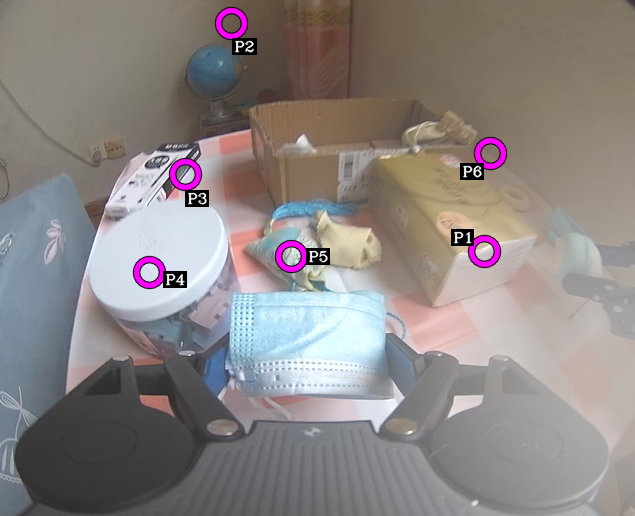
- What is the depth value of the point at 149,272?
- Approx. 0.157 meters.
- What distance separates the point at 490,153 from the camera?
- Approx. 0.423 meters.
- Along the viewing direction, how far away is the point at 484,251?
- Approx. 0.185 meters.
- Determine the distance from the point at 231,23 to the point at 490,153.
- Approx. 1.034 meters.
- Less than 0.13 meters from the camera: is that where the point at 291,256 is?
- No.
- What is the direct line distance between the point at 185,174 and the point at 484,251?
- Approx. 0.350 meters.
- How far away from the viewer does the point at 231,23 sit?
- Approx. 0.857 meters.
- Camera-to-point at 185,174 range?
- Approx. 0.359 meters.
